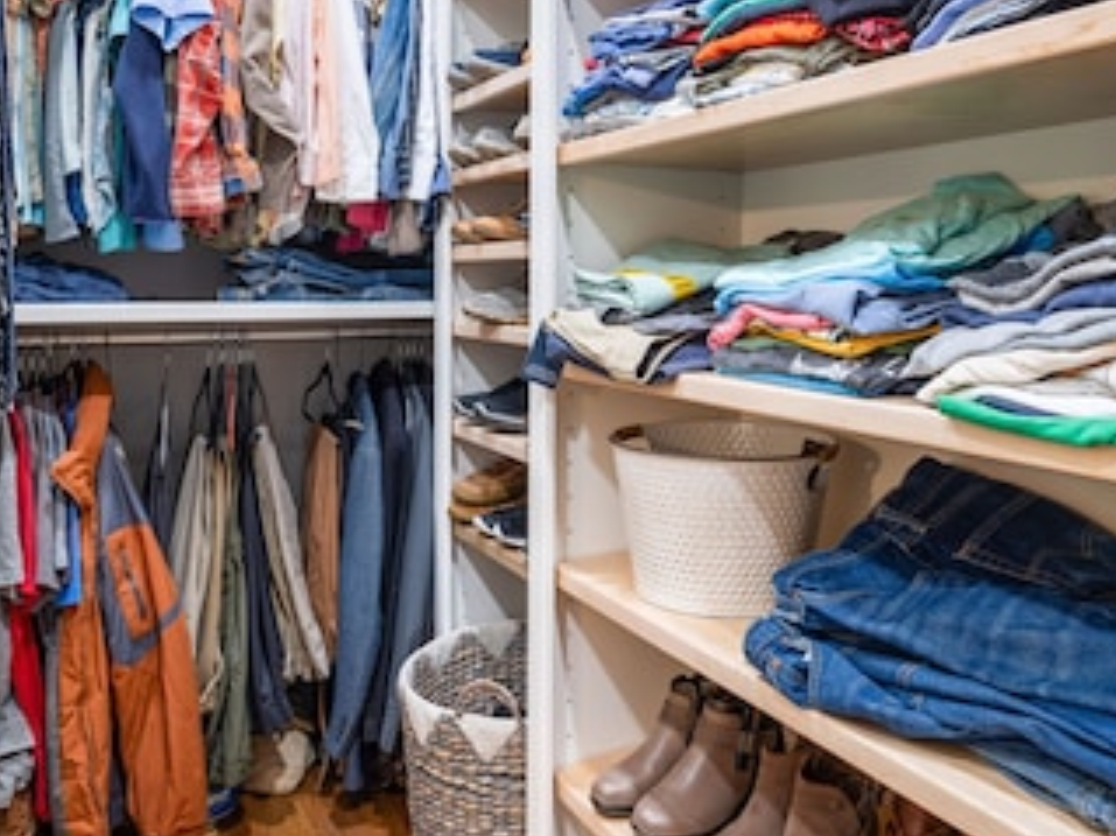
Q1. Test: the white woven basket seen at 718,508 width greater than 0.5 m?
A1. nope

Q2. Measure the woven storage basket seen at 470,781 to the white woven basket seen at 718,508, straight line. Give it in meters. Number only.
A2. 0.75

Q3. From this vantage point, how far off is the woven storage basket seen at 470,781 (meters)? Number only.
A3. 1.91

